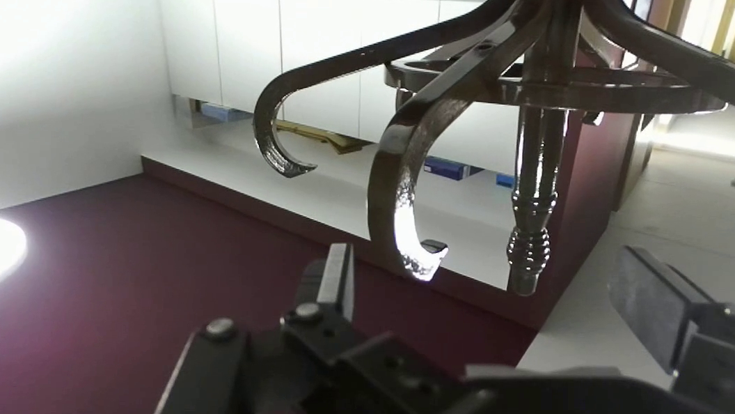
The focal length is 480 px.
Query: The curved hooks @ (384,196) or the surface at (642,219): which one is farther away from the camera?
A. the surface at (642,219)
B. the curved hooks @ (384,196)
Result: A.
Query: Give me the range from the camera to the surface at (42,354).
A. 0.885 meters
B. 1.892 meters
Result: B.
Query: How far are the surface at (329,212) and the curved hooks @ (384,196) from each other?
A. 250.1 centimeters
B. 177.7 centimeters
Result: A.
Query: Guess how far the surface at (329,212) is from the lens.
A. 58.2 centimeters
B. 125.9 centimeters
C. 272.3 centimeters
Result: C.
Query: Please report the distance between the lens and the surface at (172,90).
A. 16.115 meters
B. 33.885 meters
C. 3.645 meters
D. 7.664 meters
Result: C.
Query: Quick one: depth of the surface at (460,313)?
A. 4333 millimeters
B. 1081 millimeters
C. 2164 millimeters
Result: C.
